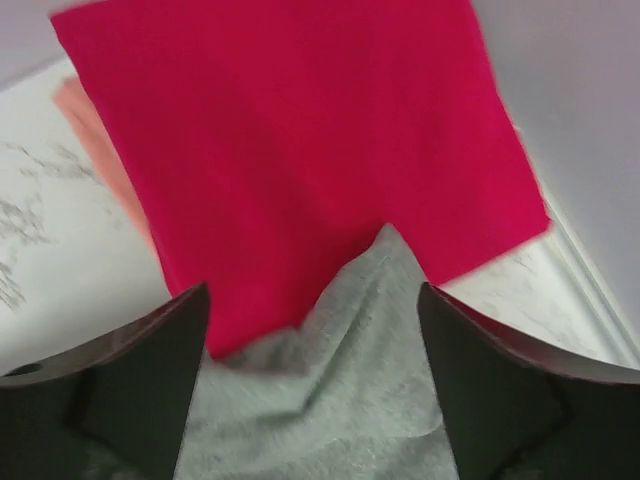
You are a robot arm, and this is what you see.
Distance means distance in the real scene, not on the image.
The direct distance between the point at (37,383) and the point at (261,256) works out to 15.1 cm.
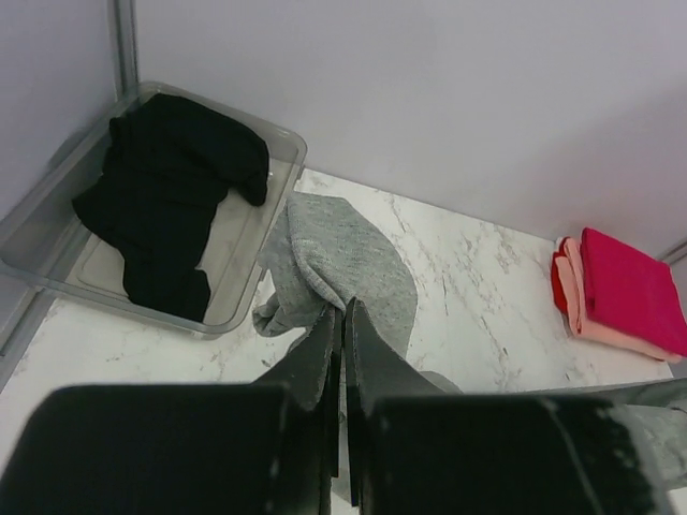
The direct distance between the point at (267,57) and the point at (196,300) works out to 40.3 cm.
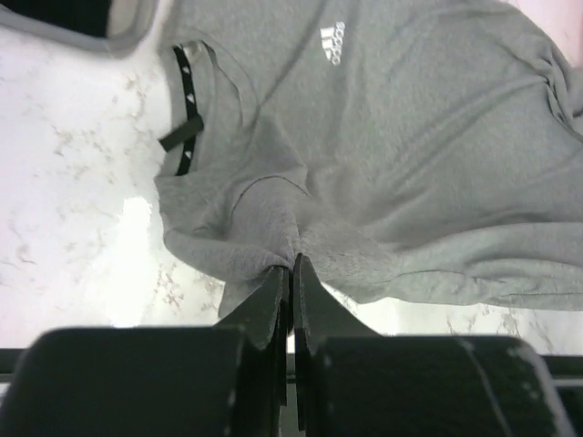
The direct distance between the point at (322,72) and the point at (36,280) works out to 37.9 cm.
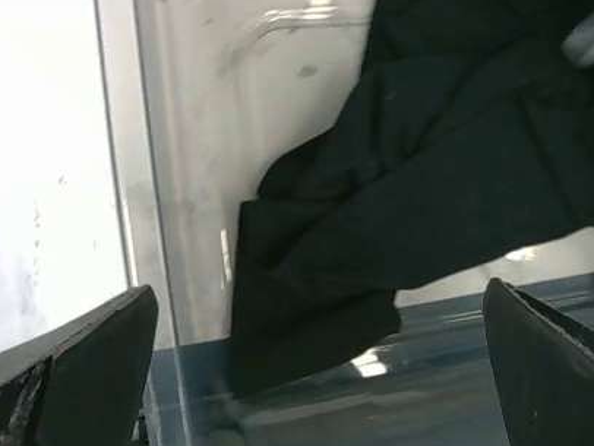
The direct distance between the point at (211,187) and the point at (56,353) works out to 21.2 cm.
